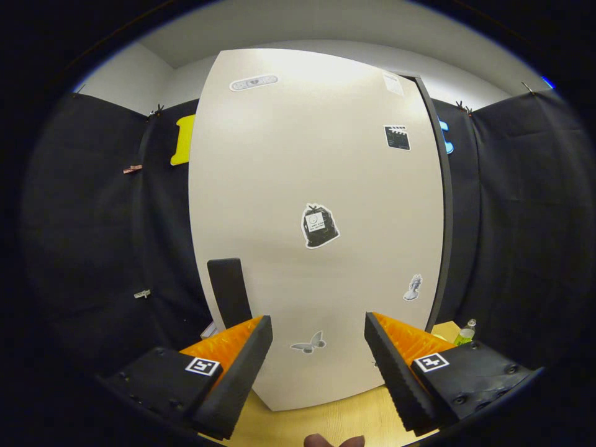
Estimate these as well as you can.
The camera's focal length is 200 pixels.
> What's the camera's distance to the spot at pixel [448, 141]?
78.7 centimetres
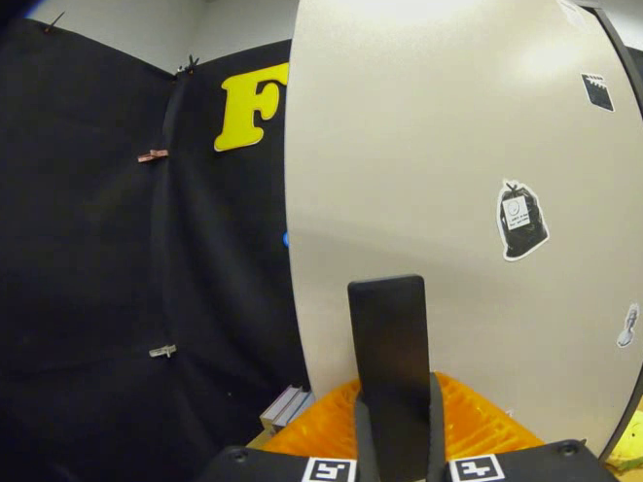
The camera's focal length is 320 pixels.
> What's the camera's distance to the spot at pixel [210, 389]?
100.8 centimetres
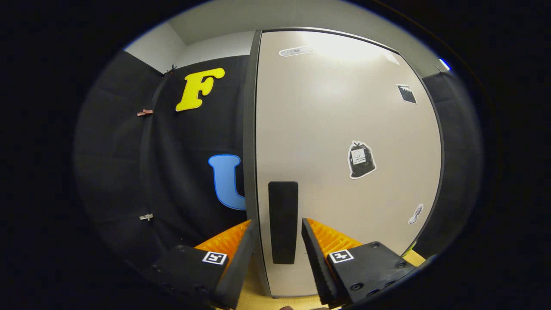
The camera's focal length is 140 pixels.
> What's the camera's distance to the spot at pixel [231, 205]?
65.2 centimetres
